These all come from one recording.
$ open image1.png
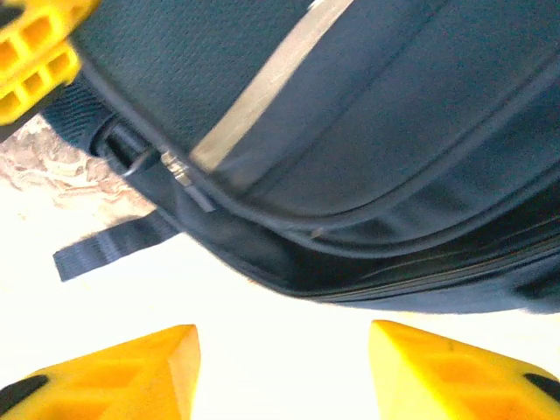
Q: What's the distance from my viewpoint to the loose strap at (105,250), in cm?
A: 26.0
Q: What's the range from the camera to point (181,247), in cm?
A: 23.9
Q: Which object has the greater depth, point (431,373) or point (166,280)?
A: point (166,280)
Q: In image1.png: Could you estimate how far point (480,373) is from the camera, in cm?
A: 6.7
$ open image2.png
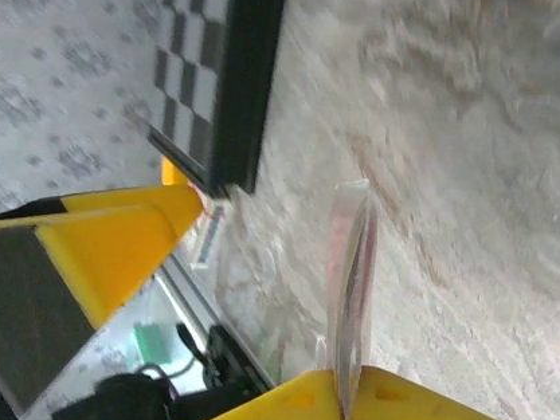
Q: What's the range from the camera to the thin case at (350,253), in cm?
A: 8.5
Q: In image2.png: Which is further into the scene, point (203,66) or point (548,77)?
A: point (203,66)
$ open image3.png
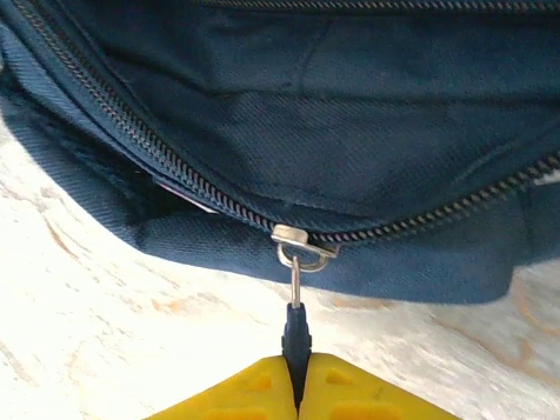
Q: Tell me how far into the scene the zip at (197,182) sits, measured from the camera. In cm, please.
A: 11.9
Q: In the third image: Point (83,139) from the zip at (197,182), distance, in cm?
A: 4.3
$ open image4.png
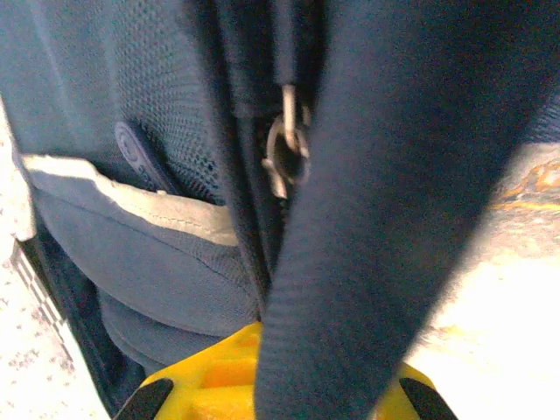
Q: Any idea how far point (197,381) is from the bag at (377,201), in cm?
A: 5.0
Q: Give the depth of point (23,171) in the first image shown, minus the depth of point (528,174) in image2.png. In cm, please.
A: 6.1
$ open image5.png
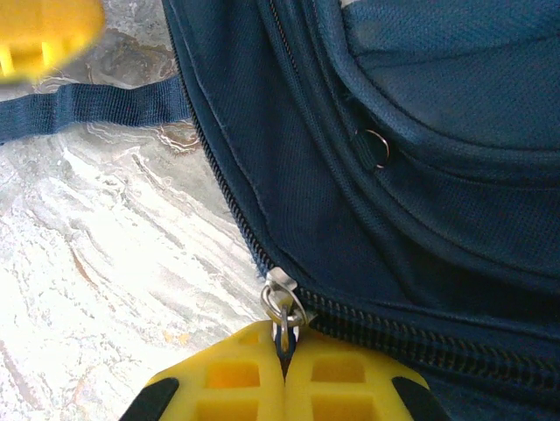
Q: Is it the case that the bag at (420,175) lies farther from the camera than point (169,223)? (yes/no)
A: No.
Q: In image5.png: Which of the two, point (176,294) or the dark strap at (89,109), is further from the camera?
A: dark strap at (89,109)
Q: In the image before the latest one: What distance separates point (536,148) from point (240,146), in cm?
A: 9.2
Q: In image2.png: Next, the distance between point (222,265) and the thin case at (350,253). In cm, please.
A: 44.4
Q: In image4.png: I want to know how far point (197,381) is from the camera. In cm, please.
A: 6.3
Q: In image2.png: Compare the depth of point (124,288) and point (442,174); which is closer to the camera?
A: point (124,288)
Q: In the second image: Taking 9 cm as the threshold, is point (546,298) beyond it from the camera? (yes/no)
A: Yes.
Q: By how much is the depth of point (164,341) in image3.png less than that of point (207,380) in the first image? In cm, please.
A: 5.1
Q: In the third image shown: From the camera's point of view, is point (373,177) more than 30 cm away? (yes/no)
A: No.
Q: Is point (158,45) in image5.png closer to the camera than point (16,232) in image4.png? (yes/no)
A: Yes.
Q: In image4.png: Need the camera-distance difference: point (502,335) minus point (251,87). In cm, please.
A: 4.9
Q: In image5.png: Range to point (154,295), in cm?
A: 15.3
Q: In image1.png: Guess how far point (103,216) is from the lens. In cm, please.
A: 26.0
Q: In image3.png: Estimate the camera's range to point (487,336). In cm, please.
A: 14.9
